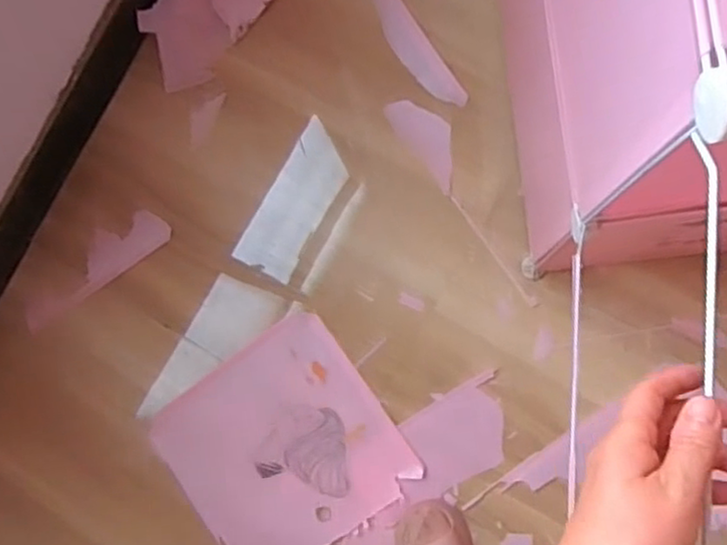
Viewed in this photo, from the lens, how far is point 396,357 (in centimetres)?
106.8

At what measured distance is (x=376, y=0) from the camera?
115.9 cm

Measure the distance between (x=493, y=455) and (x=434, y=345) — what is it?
193 mm

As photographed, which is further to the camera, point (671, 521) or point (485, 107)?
point (485, 107)

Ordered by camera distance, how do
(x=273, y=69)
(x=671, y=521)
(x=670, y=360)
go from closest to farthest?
(x=671, y=521) → (x=670, y=360) → (x=273, y=69)

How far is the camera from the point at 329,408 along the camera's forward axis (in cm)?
107.3

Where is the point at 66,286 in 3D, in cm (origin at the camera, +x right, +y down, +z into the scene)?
(-53.2, 2.6, 117.1)

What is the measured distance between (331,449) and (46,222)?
64.7cm

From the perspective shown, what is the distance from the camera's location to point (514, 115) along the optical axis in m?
1.095

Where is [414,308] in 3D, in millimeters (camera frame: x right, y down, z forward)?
(79, 59, 1075)

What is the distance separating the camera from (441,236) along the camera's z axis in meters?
1.083

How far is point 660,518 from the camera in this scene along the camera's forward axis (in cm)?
28.7

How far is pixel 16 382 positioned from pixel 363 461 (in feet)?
2.136

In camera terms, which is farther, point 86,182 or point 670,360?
point 86,182

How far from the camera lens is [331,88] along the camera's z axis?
1.154 metres

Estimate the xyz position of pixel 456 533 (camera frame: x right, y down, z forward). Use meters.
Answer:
(0.138, 0.395, 0.985)

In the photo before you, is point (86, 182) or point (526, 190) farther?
point (86, 182)

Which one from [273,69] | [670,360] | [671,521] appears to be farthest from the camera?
[273,69]

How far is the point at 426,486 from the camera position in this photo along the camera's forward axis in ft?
3.392

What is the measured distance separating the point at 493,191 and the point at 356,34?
348 mm

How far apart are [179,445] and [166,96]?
0.603 metres

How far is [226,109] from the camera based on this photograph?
1175 millimetres

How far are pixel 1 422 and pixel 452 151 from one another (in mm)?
945
